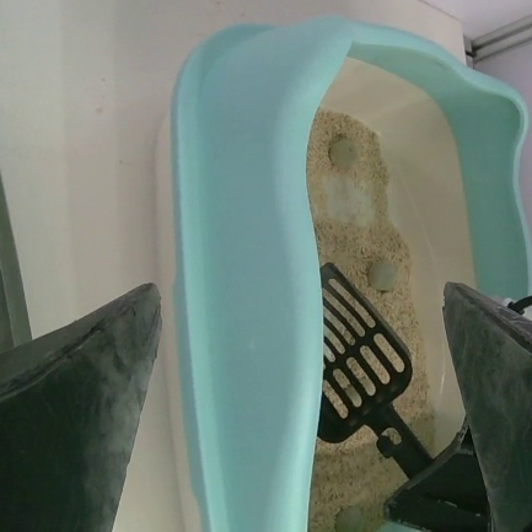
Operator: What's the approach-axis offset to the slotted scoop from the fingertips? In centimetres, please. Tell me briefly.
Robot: 5.7 centimeters or so.
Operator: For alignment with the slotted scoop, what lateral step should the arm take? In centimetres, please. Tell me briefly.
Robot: Best guess: 4.4 centimeters right.
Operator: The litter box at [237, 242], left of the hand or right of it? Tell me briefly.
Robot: Looks like left.
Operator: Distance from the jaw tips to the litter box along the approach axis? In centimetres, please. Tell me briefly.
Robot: Around 8.4 centimeters to go.
